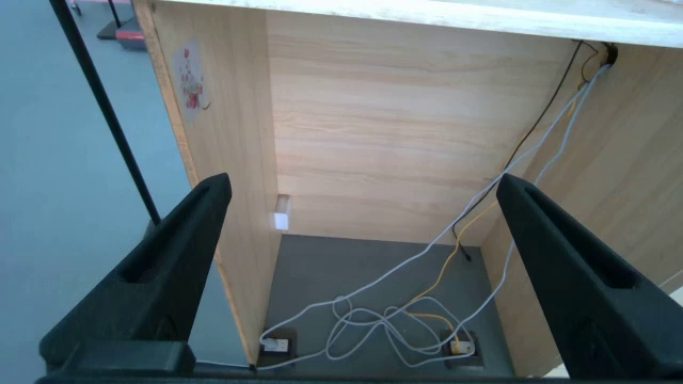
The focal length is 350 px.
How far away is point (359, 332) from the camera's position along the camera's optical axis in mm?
1078

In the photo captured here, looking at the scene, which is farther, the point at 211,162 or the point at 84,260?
the point at 84,260

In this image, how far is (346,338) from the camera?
1064 millimetres

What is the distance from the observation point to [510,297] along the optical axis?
3.586ft

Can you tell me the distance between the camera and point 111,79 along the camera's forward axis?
201.4 centimetres

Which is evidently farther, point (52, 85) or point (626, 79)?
point (52, 85)

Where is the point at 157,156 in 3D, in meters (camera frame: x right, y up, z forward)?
(-0.871, 0.223, 1.692)

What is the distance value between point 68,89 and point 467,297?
207.9cm

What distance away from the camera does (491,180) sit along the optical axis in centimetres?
108.1

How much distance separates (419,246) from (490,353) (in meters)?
0.387

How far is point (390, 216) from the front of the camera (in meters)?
1.197

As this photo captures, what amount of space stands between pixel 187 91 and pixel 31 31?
2.493m

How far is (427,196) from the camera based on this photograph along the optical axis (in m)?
1.130

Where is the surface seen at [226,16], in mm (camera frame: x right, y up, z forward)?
(-160, 257, 493)

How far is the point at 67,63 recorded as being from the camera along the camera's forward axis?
191.7cm

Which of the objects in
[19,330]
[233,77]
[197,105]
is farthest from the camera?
[19,330]

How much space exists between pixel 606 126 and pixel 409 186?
1.639 feet

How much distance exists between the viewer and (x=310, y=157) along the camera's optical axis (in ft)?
3.351

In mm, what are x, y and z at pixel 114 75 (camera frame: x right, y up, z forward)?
(-1293, 731, 2036)

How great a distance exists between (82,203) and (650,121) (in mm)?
1723

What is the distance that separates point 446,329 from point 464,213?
1.196ft

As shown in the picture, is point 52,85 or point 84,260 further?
point 52,85

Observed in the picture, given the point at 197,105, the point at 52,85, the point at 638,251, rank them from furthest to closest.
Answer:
the point at 52,85, the point at 638,251, the point at 197,105
